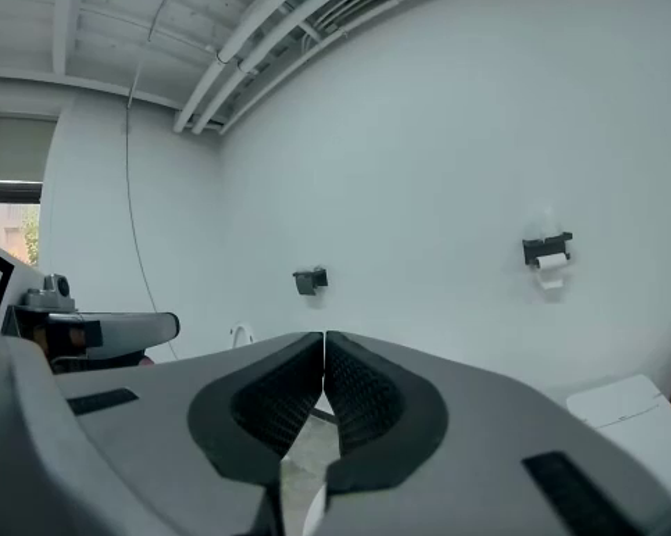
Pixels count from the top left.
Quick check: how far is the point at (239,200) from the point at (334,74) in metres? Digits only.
1.2
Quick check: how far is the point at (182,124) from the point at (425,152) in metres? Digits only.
2.0
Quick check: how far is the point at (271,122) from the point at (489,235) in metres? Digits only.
1.6
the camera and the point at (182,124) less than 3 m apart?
yep
